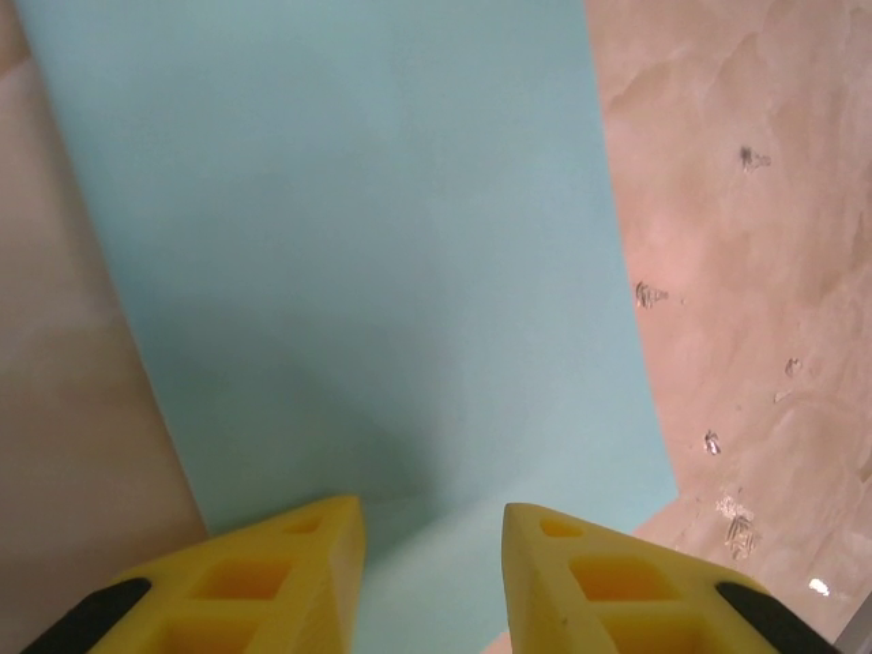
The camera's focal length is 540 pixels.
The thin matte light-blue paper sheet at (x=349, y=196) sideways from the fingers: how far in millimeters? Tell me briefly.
13 mm left, roughly.
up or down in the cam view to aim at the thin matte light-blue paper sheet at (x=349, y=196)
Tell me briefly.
Up, in the camera frame.
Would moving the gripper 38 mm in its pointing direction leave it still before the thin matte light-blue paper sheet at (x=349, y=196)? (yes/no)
no
